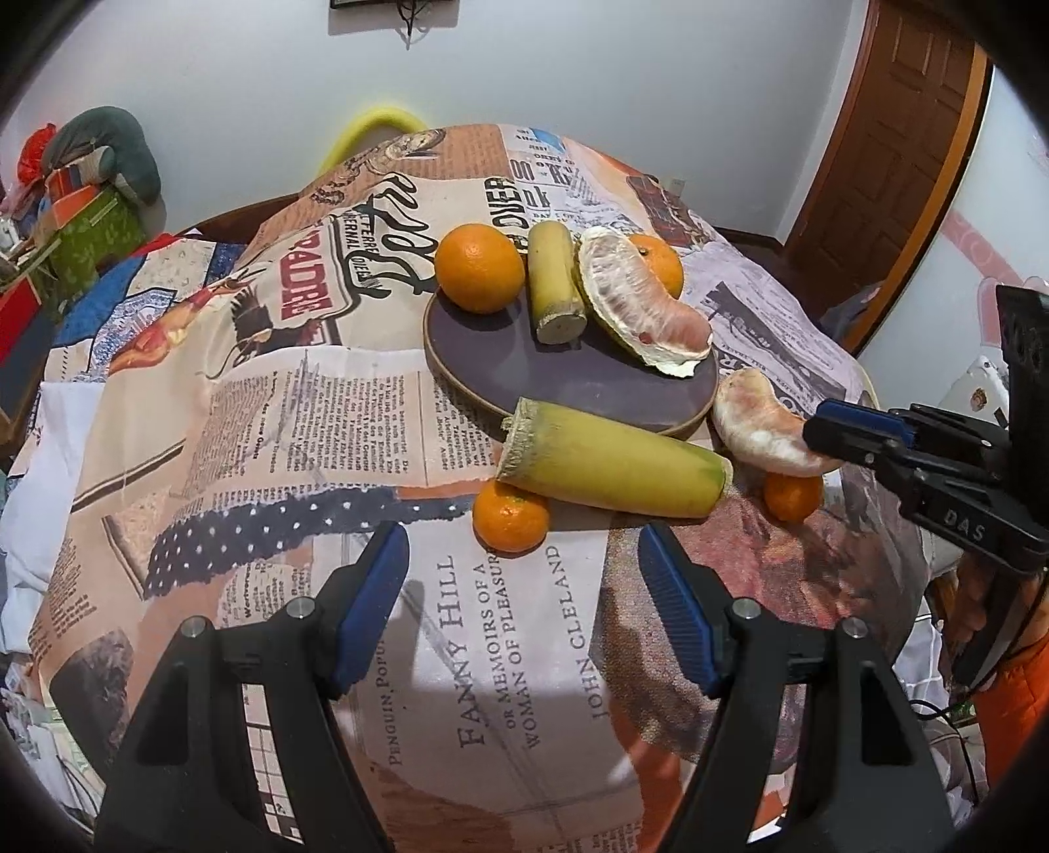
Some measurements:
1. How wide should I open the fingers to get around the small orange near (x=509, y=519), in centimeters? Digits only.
3.3
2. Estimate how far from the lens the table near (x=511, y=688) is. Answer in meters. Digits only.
0.127
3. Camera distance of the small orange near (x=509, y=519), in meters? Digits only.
0.160
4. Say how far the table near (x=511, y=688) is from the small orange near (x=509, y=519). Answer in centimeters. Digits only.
6.9
